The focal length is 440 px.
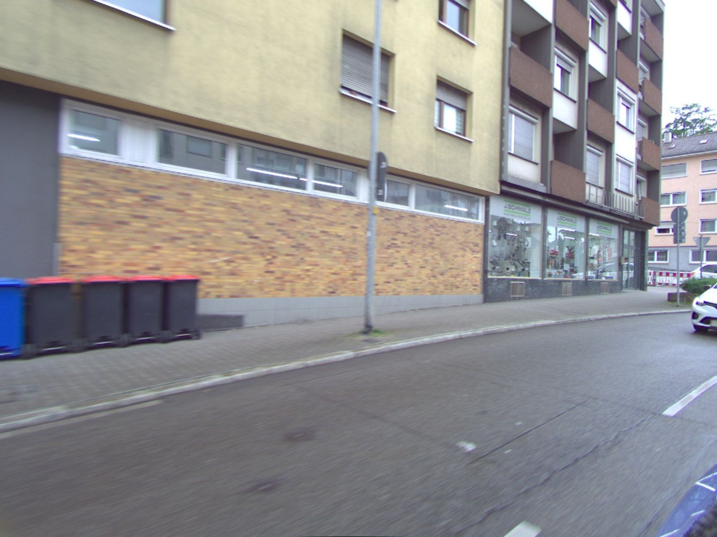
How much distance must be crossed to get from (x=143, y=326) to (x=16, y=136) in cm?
318

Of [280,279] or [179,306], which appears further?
[280,279]

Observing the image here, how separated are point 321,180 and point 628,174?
16567 mm

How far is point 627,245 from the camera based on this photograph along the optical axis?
22.8 metres

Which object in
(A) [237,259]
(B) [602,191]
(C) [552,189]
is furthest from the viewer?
(B) [602,191]

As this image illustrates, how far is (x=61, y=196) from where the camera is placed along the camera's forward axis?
21.9ft

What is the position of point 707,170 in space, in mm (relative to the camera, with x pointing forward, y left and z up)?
(42643, -33163, 8988)

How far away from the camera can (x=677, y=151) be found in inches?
1731

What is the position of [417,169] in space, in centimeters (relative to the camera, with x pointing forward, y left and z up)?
(1130, -149, 243)

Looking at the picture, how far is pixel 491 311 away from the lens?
39.0 feet

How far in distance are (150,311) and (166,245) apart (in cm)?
131

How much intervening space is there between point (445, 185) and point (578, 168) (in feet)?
24.1

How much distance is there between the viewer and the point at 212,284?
8.26 meters

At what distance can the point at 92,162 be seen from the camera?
22.8ft

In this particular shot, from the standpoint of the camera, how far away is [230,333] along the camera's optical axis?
26.9 feet

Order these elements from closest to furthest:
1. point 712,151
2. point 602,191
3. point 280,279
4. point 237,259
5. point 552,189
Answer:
point 237,259, point 280,279, point 552,189, point 602,191, point 712,151

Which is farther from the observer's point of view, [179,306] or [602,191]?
[602,191]

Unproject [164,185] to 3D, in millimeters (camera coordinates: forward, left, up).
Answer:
(7665, 3369, 1389)

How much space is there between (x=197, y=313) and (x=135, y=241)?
1.53m

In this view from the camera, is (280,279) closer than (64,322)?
No

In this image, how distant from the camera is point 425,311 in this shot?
456 inches

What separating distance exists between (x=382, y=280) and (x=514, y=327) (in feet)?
10.8

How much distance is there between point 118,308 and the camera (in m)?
7.21
